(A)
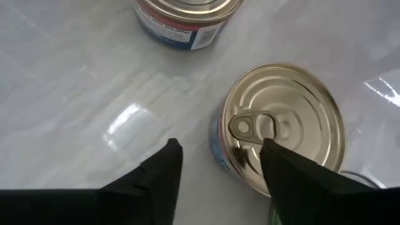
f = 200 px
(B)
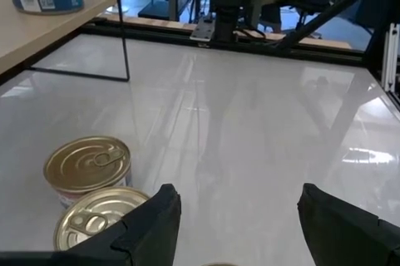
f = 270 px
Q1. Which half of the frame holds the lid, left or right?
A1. left

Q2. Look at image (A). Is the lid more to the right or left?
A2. right

